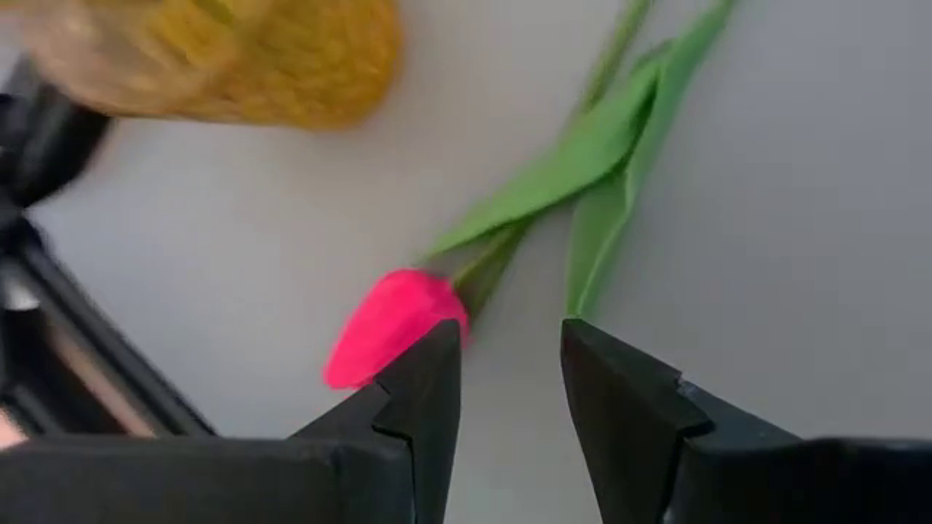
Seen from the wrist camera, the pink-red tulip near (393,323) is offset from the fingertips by 3.3 cm left.
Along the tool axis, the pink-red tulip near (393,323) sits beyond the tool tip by 3.3 cm.
